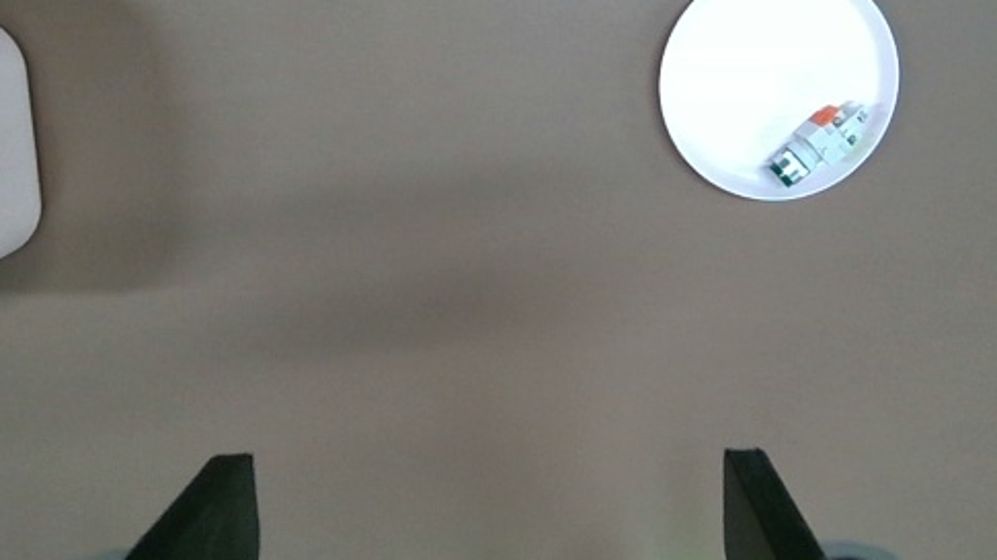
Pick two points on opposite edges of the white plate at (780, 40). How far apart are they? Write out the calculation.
True size ≈ 18.3 cm
Opposite edges: (661, 81), (897, 81)
Apparent size = 897 − 661 = 236 px
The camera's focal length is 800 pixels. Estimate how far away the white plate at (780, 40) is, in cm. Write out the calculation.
Depth = focal length × true size / apparent size = 800 × 18.3 / 236 = 62.0 cm
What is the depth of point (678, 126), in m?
0.623
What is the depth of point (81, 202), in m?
0.654
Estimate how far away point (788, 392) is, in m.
0.675
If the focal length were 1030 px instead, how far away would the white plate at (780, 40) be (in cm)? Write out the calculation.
Depth = focal length × true size / apparent size = 1030 × 18.3 / 236 = 79.9 cm
